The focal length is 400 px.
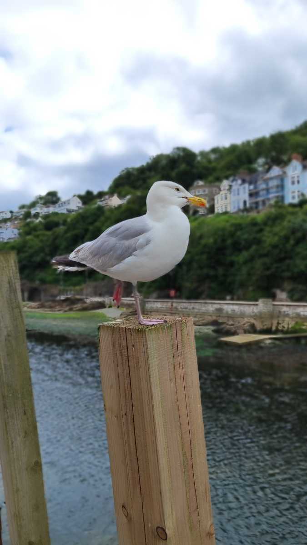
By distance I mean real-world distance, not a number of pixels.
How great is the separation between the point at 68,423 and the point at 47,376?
5.11 m

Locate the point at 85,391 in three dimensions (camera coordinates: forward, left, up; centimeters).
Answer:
(1433, 241, -423)

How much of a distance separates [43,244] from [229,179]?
32692 millimetres

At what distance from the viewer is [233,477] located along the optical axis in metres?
8.75

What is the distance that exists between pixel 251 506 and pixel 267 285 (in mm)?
25592

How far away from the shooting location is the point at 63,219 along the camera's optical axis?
134 inches

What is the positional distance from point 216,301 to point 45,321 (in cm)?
1299

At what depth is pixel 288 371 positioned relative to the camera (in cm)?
1625

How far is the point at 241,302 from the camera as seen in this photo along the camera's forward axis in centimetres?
2778

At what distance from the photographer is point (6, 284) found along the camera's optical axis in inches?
85.4

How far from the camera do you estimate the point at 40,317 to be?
63.6 feet

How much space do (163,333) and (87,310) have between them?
21.8ft

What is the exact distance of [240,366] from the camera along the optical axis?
17.1m

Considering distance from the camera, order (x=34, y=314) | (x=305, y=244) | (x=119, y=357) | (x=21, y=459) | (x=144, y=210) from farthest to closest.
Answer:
1. (x=305, y=244)
2. (x=34, y=314)
3. (x=144, y=210)
4. (x=21, y=459)
5. (x=119, y=357)

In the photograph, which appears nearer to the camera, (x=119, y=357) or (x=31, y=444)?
(x=119, y=357)

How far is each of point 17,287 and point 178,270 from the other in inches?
1272

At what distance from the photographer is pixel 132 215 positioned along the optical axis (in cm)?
902

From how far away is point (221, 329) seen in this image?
23.9 meters

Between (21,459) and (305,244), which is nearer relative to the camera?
(21,459)

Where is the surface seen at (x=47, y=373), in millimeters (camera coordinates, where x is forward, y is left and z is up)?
(16734, 4395, -4206)

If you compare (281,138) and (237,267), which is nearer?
(237,267)

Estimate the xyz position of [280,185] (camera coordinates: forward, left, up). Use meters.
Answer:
(43.94, -13.87, 9.46)

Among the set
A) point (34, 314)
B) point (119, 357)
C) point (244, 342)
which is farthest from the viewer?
point (244, 342)
